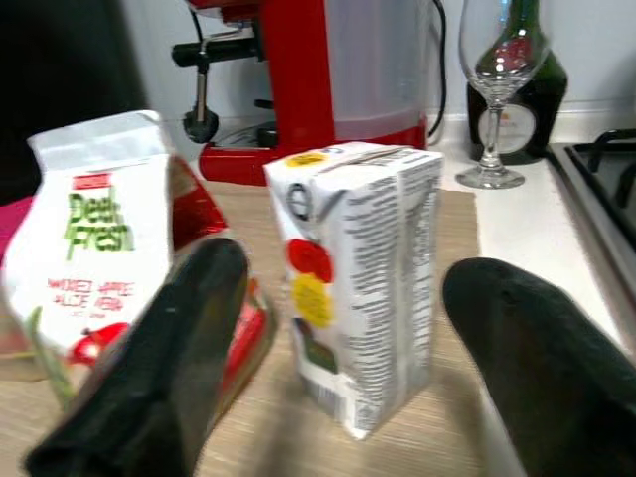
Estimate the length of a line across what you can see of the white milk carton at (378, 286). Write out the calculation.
Real size ~ 4.7 cm
Opposite edges: (293, 301), (431, 278)
Size in pixels = sqrt((431 - 293)**2 + (301 - 278)**2) = 140 px
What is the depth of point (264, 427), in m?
0.145
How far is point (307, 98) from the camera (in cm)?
38.6
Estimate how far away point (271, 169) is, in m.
0.125
